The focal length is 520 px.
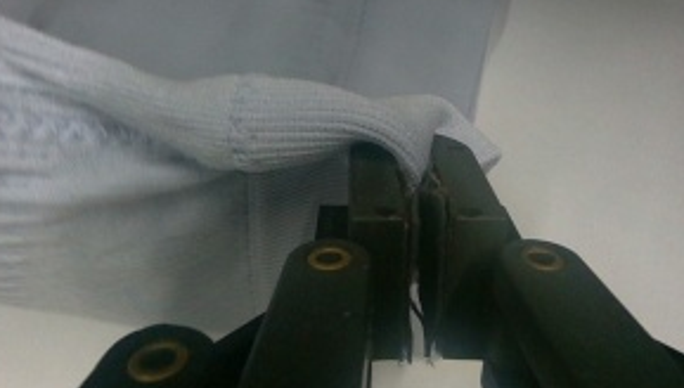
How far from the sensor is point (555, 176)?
212 millimetres

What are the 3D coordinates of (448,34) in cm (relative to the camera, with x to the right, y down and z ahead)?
(4.7, -7.1, 22.2)

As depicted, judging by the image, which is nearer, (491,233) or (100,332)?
(491,233)

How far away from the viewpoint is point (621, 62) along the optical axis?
0.217 meters

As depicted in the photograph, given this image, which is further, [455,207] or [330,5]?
[330,5]

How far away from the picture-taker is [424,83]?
0.217 meters

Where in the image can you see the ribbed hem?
(330, 126)

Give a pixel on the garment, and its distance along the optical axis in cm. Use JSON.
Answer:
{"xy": [152, 55], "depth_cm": 23.2}

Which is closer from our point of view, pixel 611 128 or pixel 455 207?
pixel 455 207

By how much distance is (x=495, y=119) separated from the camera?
22.1cm

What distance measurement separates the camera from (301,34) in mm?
225

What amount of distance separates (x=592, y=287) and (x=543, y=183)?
15.6cm

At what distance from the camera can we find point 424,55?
0.718 feet

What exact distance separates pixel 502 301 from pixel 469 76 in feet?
0.547

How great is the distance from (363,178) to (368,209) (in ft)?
0.035

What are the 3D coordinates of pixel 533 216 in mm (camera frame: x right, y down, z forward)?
(79, 9, 210)

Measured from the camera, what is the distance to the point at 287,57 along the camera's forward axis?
8.80 inches

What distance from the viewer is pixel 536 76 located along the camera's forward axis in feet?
0.728

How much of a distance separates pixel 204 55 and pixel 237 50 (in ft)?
0.050
